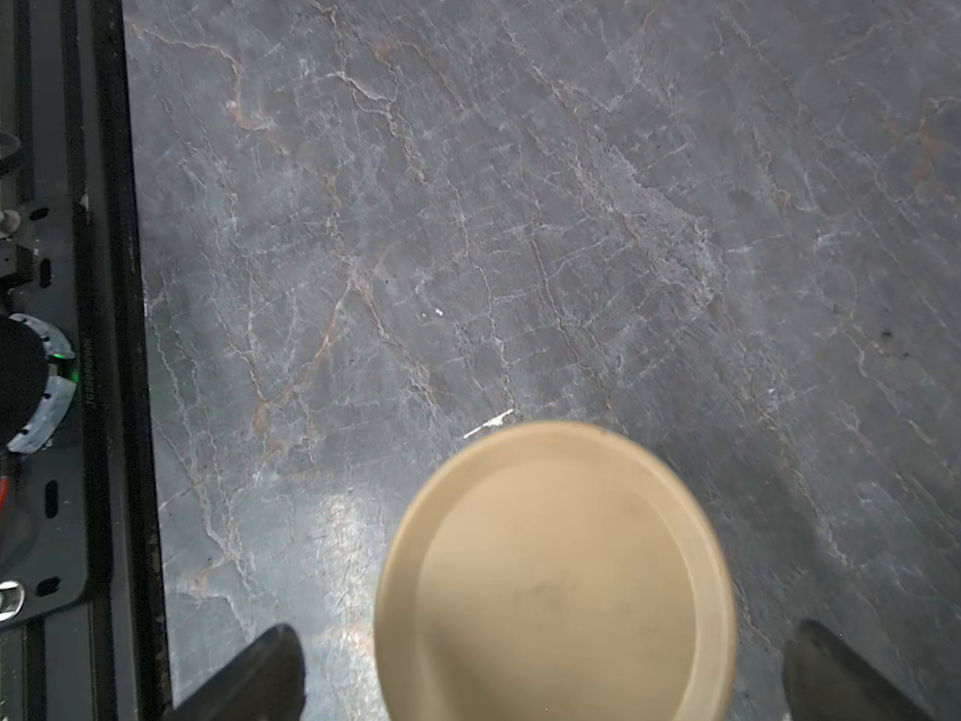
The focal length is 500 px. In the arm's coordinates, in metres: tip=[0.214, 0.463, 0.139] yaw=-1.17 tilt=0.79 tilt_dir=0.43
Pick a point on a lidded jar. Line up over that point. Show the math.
Lidded jar: at (553, 614)
Spot straight below the gripper: (550, 635)
Error right in the picture ≈ 0.001 m
Error up in the picture ≈ 0.004 m
Picture right, in the arm's axes = (cos(yaw), sin(yaw)) = (cos(-1.17), sin(-1.17)) = (0.390, -0.921)
Picture up, in the arm's axes = (-sin(yaw), cos(yaw)) = (0.921, 0.390)
Move = error right × picture right + error up × picture up = 0.001 × (0.390, -0.921) + 0.004 × (0.921, 0.390) = (0.004, 0.001) m
New position = tip + move = (0.214, 0.463) + (0.004, 0.001) = (0.218, 0.464) m
Distance to move = √(0.004² + 0.001²) = 0.004 m
Lined up to begin with (within 0.02 m)? 0.004 < 0.02, so yes
